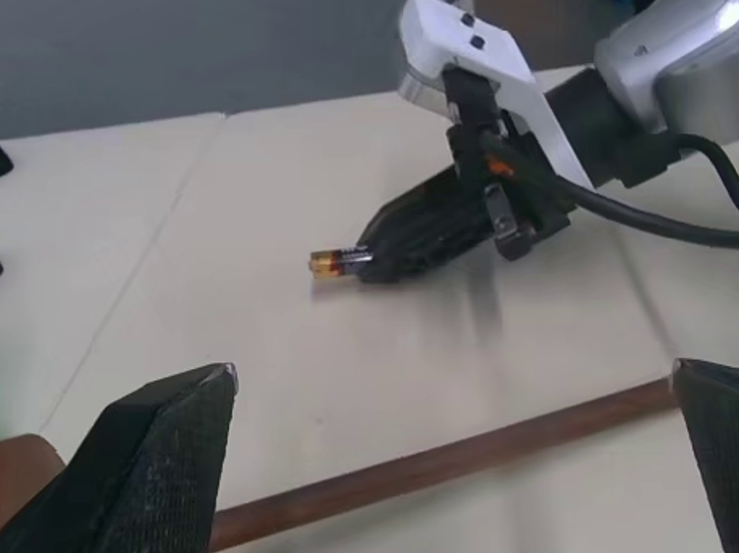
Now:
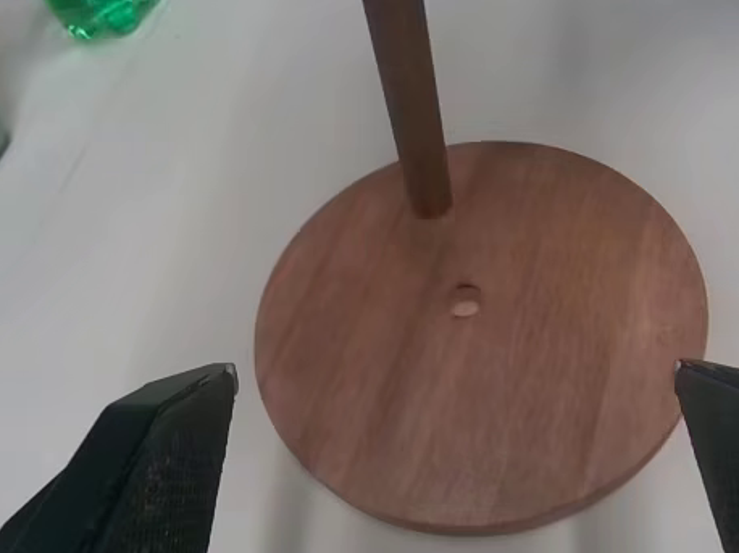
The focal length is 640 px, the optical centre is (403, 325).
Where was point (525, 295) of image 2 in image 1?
out of view
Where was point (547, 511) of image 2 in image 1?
out of view
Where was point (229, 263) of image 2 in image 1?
out of view
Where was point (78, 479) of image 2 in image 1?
on the gripper
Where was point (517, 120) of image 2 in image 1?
out of view
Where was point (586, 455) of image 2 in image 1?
out of view
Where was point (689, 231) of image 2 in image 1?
out of view
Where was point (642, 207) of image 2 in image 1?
out of view
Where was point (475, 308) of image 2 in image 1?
out of view
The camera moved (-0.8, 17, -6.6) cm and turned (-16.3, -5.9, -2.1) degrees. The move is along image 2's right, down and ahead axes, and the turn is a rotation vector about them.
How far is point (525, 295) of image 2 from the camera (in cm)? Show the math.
Same point in image 1: out of view, so can't triangulate
Depth by eye ≈ 20.2 cm
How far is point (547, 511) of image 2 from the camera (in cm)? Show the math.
Same point in image 1: out of view, so can't triangulate
Depth by eye ≈ 16.7 cm
